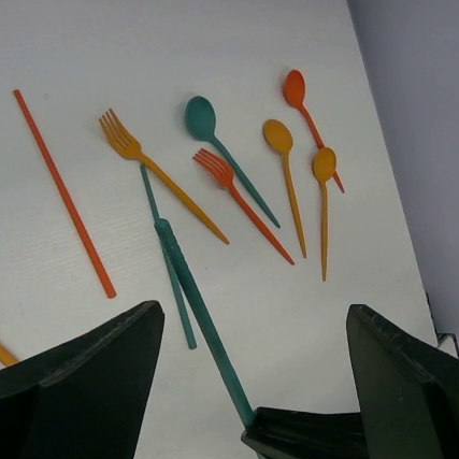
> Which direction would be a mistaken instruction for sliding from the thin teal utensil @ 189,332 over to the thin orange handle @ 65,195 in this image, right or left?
Right.
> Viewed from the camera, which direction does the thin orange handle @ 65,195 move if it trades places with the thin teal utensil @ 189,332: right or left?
Right.
